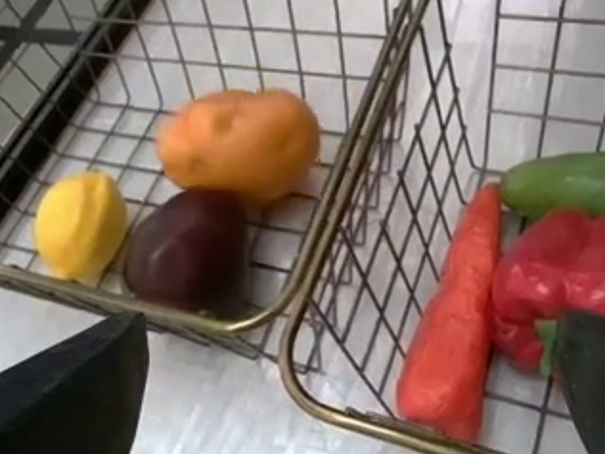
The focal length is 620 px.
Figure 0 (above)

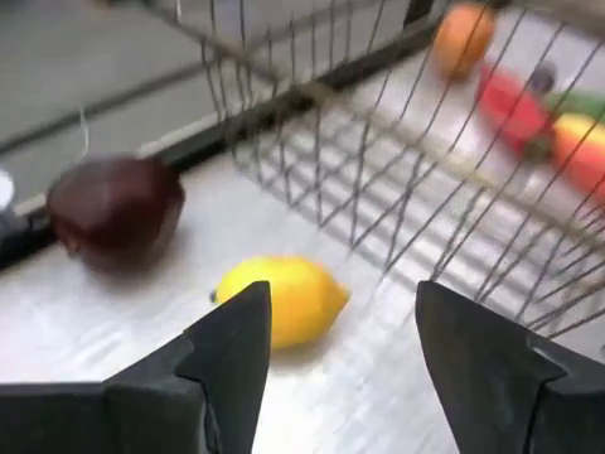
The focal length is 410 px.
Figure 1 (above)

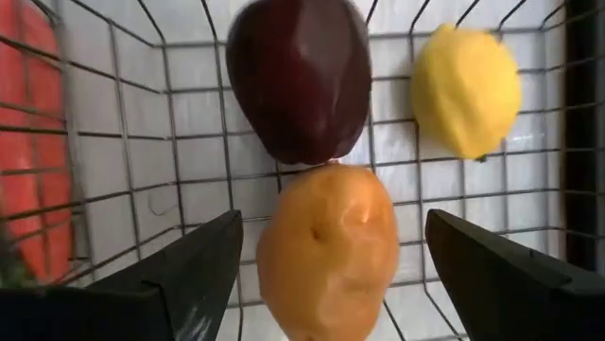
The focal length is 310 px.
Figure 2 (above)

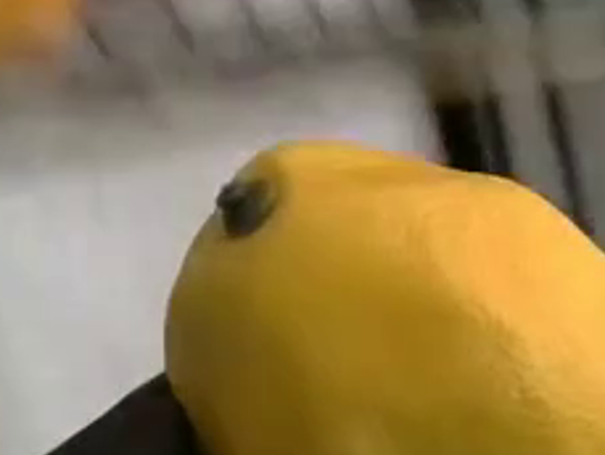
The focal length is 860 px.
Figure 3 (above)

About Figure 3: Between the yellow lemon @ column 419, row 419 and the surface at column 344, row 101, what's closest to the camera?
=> The yellow lemon @ column 419, row 419
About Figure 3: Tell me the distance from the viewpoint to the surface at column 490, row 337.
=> About 0.076 m
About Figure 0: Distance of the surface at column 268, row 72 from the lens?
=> About 0.457 m
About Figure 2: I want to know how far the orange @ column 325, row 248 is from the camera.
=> About 0.123 m
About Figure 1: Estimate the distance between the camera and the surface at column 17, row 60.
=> About 1.922 m
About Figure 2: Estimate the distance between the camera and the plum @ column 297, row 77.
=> About 0.114 m
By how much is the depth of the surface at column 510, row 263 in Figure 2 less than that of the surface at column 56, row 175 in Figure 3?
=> 0.189 m
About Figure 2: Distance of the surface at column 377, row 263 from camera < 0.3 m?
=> Yes
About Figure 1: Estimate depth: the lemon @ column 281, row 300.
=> About 0.217 m
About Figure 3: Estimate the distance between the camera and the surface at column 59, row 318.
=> About 0.255 m
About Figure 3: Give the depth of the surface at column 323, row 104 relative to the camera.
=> About 0.329 m
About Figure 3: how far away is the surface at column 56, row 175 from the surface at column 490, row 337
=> About 0.203 m
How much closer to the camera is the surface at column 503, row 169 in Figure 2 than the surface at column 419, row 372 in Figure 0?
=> 0.063 m
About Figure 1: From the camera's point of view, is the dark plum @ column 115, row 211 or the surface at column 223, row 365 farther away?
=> The dark plum @ column 115, row 211
